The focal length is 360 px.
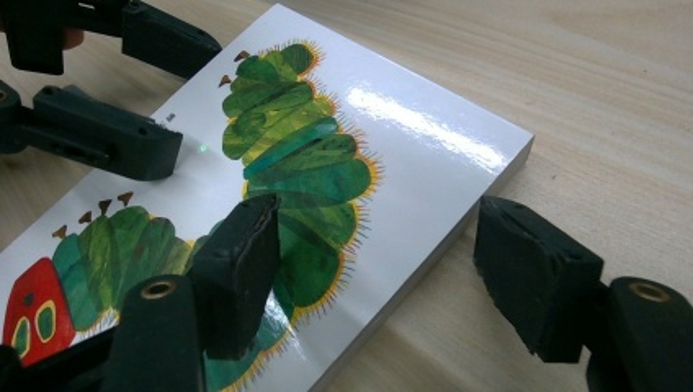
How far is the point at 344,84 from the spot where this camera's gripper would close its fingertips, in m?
0.052

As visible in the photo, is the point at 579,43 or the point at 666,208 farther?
the point at 579,43

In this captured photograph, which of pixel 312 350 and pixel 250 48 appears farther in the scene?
pixel 250 48

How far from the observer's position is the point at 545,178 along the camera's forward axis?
4.46 inches

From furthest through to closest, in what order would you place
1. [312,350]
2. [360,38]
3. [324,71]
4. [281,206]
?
[360,38] > [324,71] > [281,206] > [312,350]

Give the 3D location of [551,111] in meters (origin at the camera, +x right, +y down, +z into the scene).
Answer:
(0.072, -0.029, 0.123)

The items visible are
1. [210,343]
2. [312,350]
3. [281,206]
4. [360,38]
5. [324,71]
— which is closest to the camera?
[210,343]

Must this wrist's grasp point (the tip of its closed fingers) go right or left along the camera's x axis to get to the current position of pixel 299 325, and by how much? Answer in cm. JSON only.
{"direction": "left", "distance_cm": 2.2}

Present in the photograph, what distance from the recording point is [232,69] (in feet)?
0.496

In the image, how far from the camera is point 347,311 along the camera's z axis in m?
0.096

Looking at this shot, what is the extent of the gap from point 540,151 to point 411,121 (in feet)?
0.146

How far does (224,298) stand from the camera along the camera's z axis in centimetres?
6.2

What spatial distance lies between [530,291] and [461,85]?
9.2 centimetres

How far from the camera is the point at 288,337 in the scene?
0.097 m

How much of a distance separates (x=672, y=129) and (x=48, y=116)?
19.1 cm

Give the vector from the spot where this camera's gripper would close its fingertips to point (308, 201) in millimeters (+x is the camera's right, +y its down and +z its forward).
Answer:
(-21, -4, 1)

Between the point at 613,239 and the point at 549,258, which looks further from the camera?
the point at 613,239

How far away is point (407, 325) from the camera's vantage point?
105 mm

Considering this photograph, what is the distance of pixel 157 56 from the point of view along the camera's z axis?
0.532ft

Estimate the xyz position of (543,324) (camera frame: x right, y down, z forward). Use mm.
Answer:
(37, 24, 66)

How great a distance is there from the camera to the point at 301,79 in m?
0.138

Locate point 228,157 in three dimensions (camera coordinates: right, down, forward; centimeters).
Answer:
(-4.3, -1.4, 13.1)

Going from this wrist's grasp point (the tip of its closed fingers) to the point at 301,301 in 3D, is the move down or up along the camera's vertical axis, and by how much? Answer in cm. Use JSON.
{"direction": "down", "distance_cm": 2.3}

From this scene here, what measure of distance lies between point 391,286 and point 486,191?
0.039m

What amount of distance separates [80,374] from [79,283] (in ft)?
0.287

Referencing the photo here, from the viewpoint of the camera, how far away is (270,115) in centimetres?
13.4

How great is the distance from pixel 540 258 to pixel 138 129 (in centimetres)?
11.8
